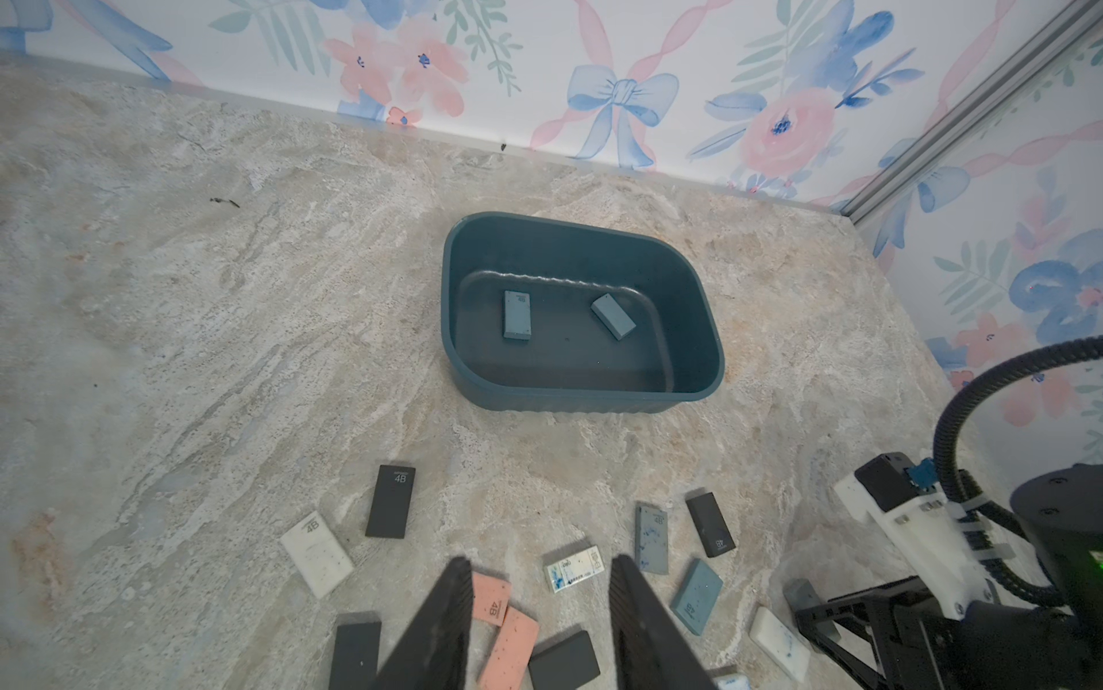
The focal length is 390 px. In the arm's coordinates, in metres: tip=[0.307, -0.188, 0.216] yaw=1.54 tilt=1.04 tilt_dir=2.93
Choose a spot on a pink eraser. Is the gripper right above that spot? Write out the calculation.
Pink eraser: at (492, 590)
Spot straight below the gripper: (458, 591)
Error right in the image ≈ 0.021 m
Error up in the image ≈ 0.000 m
Image right, in the arm's axes = (cos(yaw), sin(yaw)) = (cos(1.54), sin(1.54)) = (0.031, 1.000)
Image up, in the arm's axes = (-sin(yaw), cos(yaw)) = (-1.000, 0.031)
Move = error right · image right + error up · image up = 0.021 · (0.031, 1.000) + 0.000 · (-1.000, 0.031) = (0.001, 0.021) m
Target = tip + move = (0.307, -0.188) + (0.001, 0.021) = (0.308, -0.167) m
Length of the move = √(0.001² + 0.021²) = 0.021 m
Lined up (within 0.02 m)? 0.021 ≥ 0.02, so no
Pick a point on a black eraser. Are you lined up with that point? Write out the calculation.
Black eraser: at (388, 513)
Spot straight below the gripper: (458, 591)
Error right in the image ≈ -0.053 m
Error up in the image ≈ 0.042 m
Image right, in the arm's axes = (cos(yaw), sin(yaw)) = (cos(1.54), sin(1.54)) = (0.031, 1.000)
Image up, in the arm's axes = (-sin(yaw), cos(yaw)) = (-1.000, 0.031)
Move = error right · image right + error up · image up = -0.053 · (0.031, 1.000) + 0.042 · (-1.000, 0.031) = (-0.044, -0.052) m
Target = tip + move = (0.307, -0.188) + (-0.044, -0.052) = (0.263, -0.240) m
Length of the move = √((-0.044)² + (-0.052)²) = 0.068 m
Lined up (within 0.02 m)? 0.068 ≥ 0.02, so no
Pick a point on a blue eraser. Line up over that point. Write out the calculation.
Blue eraser: at (618, 322)
Spot straight below the gripper: (458, 591)
Error right in the image ≈ 0.133 m
Error up in the image ≈ 0.220 m
Image right, in the arm's axes = (cos(yaw), sin(yaw)) = (cos(1.54), sin(1.54)) = (0.031, 1.000)
Image up, in the arm's axes = (-sin(yaw), cos(yaw)) = (-1.000, 0.031)
Move = error right · image right + error up · image up = 0.133 · (0.031, 1.000) + 0.220 · (-1.000, 0.031) = (-0.216, 0.140) m
Target = tip + move = (0.307, -0.188) + (-0.216, 0.140) = (0.091, -0.048) m
Length of the move = √((-0.216)² + 0.140²) = 0.257 m
Lined up before the move (within 0.02 m)? 0.257 ≥ 0.02, so no
